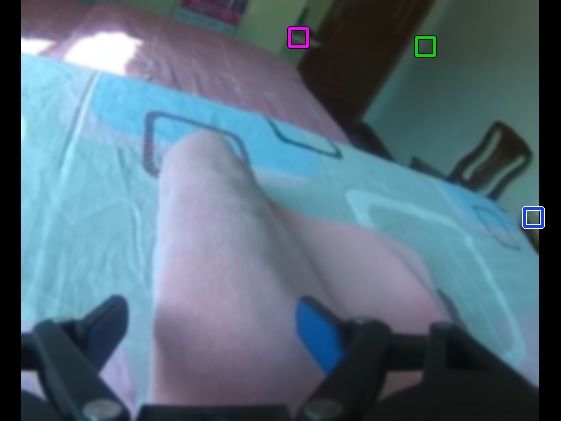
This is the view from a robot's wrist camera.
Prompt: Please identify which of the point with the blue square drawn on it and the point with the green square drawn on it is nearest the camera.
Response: the point with the blue square drawn on it

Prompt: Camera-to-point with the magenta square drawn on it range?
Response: approximately 2.49 m

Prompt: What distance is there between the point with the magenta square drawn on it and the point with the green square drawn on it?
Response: approximately 1.32 m

